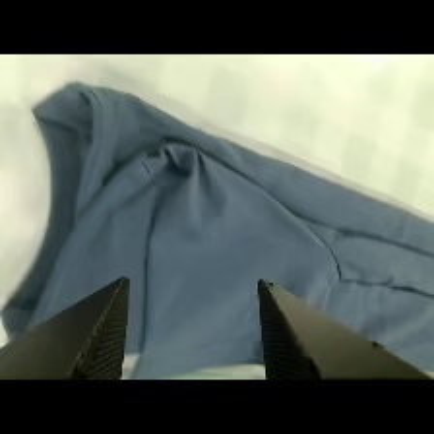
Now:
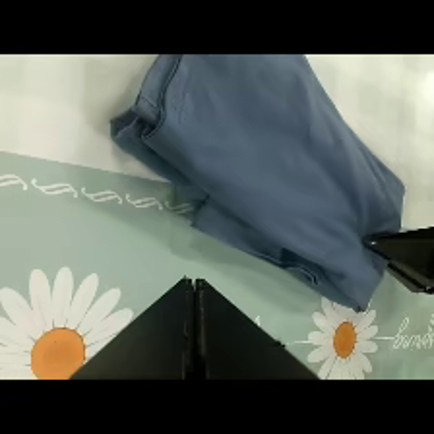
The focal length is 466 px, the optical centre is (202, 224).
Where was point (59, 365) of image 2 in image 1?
out of view
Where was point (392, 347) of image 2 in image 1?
out of view
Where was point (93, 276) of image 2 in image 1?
out of view
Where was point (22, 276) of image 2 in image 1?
out of view
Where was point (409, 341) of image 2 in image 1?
out of view
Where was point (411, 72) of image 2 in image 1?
out of view
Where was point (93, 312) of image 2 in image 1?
out of view
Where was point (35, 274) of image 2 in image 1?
out of view
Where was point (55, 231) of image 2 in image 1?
out of view
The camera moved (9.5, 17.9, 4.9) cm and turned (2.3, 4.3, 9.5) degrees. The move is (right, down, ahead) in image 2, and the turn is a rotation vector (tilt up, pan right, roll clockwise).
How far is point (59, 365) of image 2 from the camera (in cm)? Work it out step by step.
In image 1: out of view, so can't triangulate
Depth by eye ≈ 31.6 cm
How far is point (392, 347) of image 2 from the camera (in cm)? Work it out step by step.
In image 1: out of view, so can't triangulate
Depth by eye ≈ 54.6 cm
